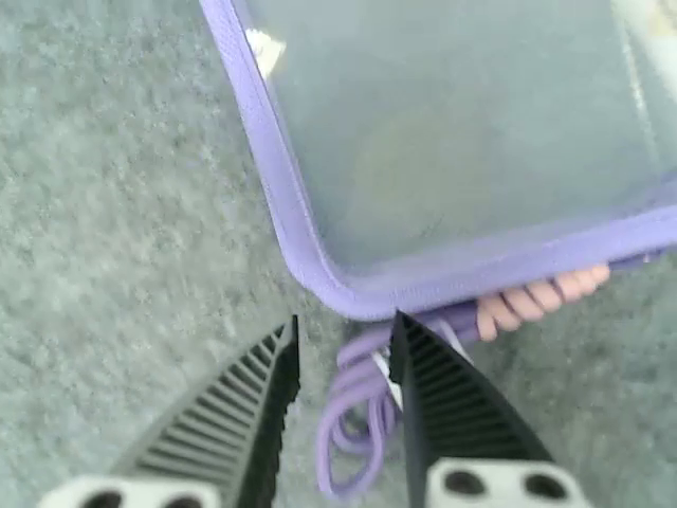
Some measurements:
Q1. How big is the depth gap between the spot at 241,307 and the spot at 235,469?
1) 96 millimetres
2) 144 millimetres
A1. 1

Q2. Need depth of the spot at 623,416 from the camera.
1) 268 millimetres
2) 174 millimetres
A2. 2

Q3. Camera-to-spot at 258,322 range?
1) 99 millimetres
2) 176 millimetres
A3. 2

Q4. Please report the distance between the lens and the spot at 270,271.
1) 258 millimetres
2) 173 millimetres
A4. 2

